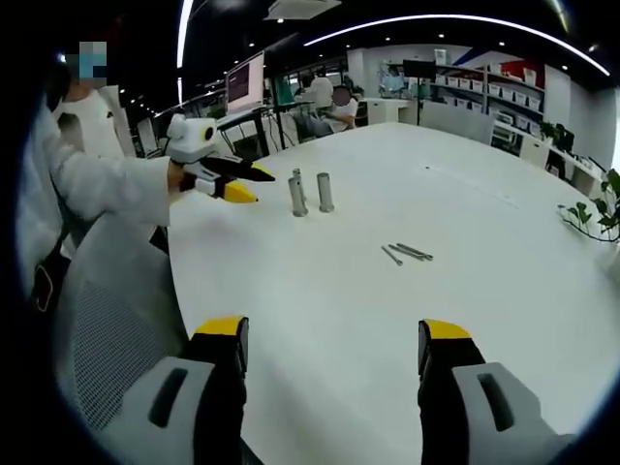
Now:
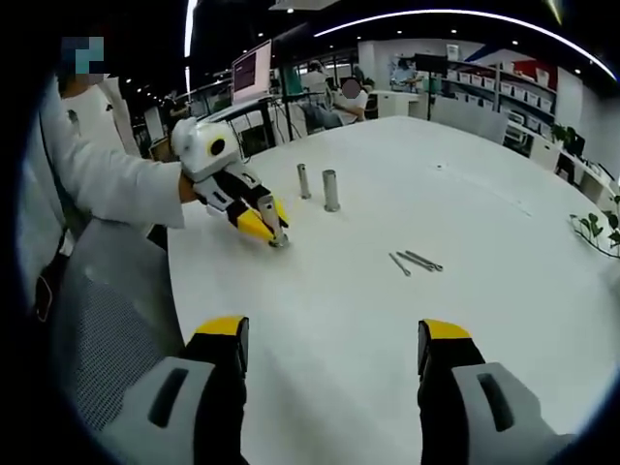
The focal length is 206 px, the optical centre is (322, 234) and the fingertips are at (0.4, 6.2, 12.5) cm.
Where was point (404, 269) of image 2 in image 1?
[396, 260]
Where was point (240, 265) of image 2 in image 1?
[239, 265]
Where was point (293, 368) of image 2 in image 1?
[290, 368]
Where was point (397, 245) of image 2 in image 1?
[389, 239]
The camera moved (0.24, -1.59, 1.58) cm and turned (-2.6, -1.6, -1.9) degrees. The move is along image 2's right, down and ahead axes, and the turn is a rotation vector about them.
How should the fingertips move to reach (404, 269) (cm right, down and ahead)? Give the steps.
Match in image 1: (396, 260)
Lens distortion: small
With the camera's turn undone = (396, 260) rotated by (2.6, 1.6, 1.9) degrees = (401, 253)
Shift in y = 253 − 269 = -16 px
Pixels from centre = 253 − 234 = 19 px
Depth = (focal length × move down − pixels from centre × move ahead) ÷ shift = (206 × (-1.59) − 19 × 1.58) ÷ (-16) = (-327.54 − 30.02) ÷ (-16) = -357.56 ÷ (-16) = 22.3 cm
Right of the camera ≈ 9.6 cm
Down from the camera ≈ 4.1 cm
Offset = (right, down, depth) − fingertips = (9.6, 4.1, 22.3) − (0.4, 6.2, 12.5) = (9.2, -2.1, 9.8) cm
Between the fingers? no
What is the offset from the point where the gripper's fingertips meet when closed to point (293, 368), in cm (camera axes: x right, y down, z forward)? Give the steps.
Match in image 1: (290, 368)
Lens distortion: too large to triangulate
Depth by eye ≈ 15.6 cm
Right of the camera ≈ -2.6 cm
Down from the camera ≈ 12.2 cm
Offset = (right, down, depth) − fingertips = (-2.6, 12.2, 15.6) − (0.4, 6.2, 12.5) = (-3.0, 6.0, 3.1) cm
Between the fingers? no
